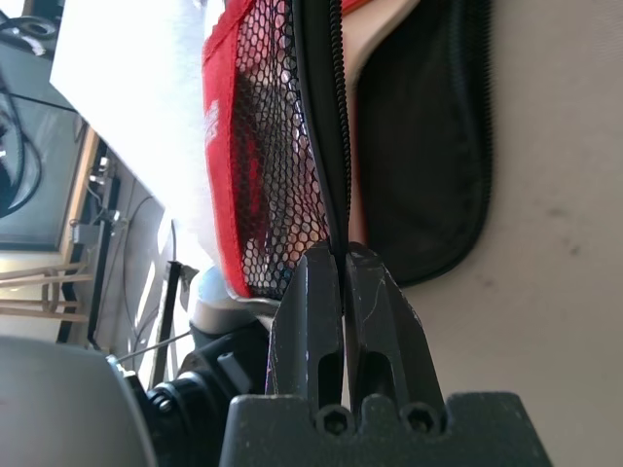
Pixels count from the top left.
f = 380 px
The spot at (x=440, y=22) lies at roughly 15.7 cm from the camera.
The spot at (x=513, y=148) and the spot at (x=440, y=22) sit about 6.2 cm from each other.
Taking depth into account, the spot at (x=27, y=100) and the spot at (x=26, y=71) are 16.4 cm apart.
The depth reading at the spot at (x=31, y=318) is 248.7 cm.
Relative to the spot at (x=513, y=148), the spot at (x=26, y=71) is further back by 207.1 cm.
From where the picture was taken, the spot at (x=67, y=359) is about 24.5 cm away.
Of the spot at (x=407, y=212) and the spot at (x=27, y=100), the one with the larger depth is the spot at (x=27, y=100).
